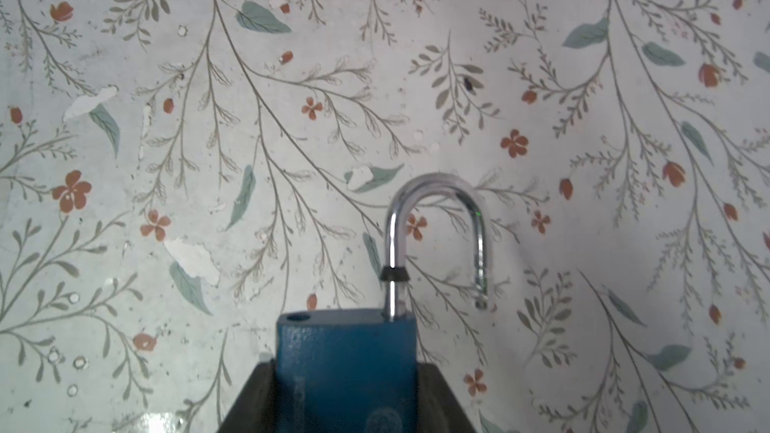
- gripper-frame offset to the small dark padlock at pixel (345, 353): Right 0.1 centimetres, up 1.5 centimetres and back 0.3 centimetres.
